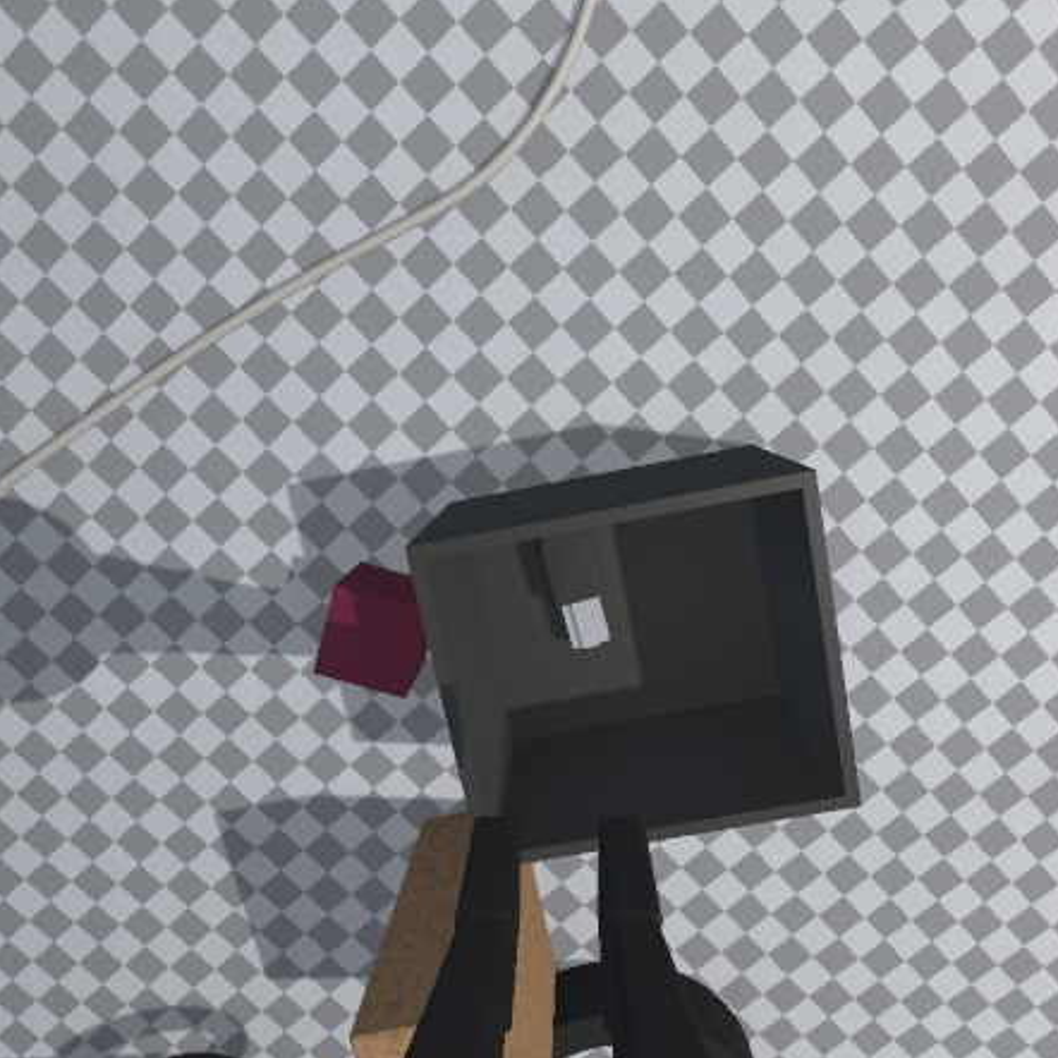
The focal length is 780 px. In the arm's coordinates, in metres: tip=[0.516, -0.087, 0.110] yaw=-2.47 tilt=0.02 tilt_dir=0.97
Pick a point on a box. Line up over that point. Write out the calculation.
Box: at (415, 975)
Spot straight below the gripper: (567, 648)
Error right in the image ~ -0.037 m
Error up in the image ~ -0.060 m
Image right, in the arm's axes = (cos(yaw), sin(yaw)) = (cos(-2.47), sin(-2.47)) = (-0.783, -0.622)
Image up, in the arm's axes = (-sin(yaw), cos(yaw)) = (0.622, -0.783)
Move = error right * image right + error up * image up = -0.037 * (-0.783, -0.622) + (-0.060) * (0.622, -0.783) = (-0.008, 0.070) m
Target = tip + move = (0.516, -0.087) + (-0.008, 0.070) = (0.508, -0.017) m
Length of the move = sqrt((-0.008)**2 + 0.070**2) = 0.070 m
Lined up before the move (within 0.02 m)? 0.070 >= 0.02, so no
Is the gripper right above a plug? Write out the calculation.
Plug: at (575, 585)
Spot straight below the gripper: (567, 648)
Error right in the image ~ 0.001 m
Error up in the image ~ 0.024 m
Image right, in the arm's axes = (cos(yaw), sin(yaw)) = (cos(-2.47), sin(-2.47)) = (-0.783, -0.622)
Image up, in the arm's axes = (-sin(yaw), cos(yaw)) = (0.622, -0.783)
Move = error right * image right + error up * image up = 0.001 * (-0.783, -0.622) + 0.024 * (0.622, -0.783) = (0.014, -0.019) m
Target = tip + move = (0.516, -0.087) + (0.014, -0.019) = (0.530, -0.106) m
Length of the move = sqrt(0.014**2 + (-0.019)**2) = 0.024 m
Lined up (within 0.02 m)? 0.024 >= 0.02, so no
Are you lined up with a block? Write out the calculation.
Block: at (374, 633)
Spot straight below the gripper: (567, 648)
Error right in the image ~ -0.056 m
Error up in the image ~ 0.013 m
Image right, in the arm's axes = (cos(yaw), sin(yaw)) = (cos(-2.47), sin(-2.47)) = (-0.783, -0.622)
Image up, in the arm's axes = (-sin(yaw), cos(yaw)) = (0.622, -0.783)
Move = error right * image right + error up * image up = -0.056 * (-0.783, -0.622) + 0.013 * (0.622, -0.783) = (0.052, 0.025) m
Target = tip + move = (0.516, -0.087) + (0.052, 0.025) = (0.568, -0.062) m
Length of the move = sqrt(0.052**2 + 0.025**2) = 0.058 m
Lined up (within 0.02 m)? 0.058 >= 0.02, so no
